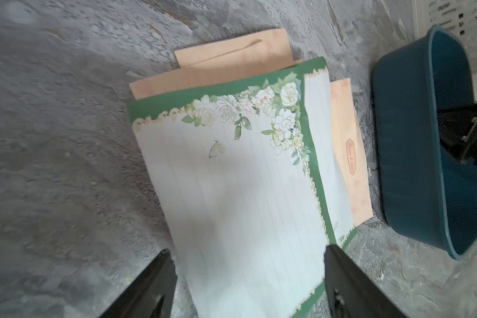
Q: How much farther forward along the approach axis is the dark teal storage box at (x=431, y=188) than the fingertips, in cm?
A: 10.1
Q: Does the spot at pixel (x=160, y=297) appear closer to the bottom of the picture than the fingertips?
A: yes
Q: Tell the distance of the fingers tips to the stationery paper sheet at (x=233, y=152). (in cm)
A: 6.0
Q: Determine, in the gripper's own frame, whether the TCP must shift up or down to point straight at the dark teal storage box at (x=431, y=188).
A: down
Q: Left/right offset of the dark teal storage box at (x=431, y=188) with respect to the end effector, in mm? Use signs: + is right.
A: 182
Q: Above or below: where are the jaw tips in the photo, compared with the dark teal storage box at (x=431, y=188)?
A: below
